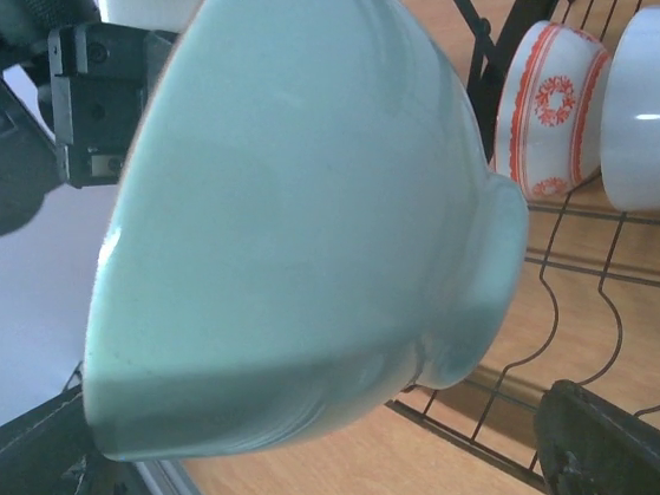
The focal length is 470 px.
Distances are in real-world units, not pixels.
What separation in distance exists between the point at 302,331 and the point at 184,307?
0.019 meters

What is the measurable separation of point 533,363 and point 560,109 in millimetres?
157

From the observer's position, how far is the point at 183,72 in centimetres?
6.1

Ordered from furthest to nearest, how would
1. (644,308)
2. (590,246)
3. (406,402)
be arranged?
(406,402) → (590,246) → (644,308)

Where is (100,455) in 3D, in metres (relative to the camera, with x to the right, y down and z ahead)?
(-0.041, 0.037, 0.083)

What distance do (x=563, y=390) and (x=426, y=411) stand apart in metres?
0.261

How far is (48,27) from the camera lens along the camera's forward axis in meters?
0.220

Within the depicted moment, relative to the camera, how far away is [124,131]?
196mm

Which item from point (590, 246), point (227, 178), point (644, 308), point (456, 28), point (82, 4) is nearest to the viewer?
point (227, 178)

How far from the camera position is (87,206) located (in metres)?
0.625

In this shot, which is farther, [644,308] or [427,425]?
[427,425]

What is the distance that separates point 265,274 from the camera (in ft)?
0.233

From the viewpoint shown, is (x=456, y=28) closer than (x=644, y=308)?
No

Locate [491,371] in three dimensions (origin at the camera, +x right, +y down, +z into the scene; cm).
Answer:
(10.9, 8.3, 31.3)

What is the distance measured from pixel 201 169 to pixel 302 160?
0.015 meters

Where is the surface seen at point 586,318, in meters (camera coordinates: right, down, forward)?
(0.161, 0.044, 0.290)

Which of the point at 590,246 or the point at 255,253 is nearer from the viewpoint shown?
the point at 255,253

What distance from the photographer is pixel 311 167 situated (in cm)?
7.1

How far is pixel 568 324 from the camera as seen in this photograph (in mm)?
295

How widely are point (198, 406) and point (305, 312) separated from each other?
0.87 inches

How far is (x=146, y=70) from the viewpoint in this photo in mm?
185

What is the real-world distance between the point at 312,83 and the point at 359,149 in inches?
0.49

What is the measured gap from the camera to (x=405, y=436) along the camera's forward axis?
0.330 m
